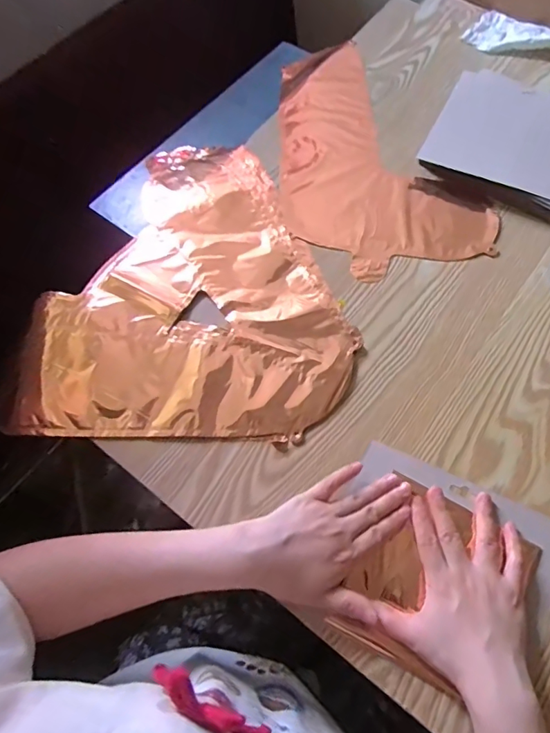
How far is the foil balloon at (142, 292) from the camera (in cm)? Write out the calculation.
Endpoints: (22, 341), (363, 341)
Physical span ≈ 38.1 cm
Span in pixels = 363 - 22 = 341 px
Focal length ≈ 480 px
Distance from the camera = focal length * physical span / span in pixels = 480 * 38.1 / 341 = 53.6 cm
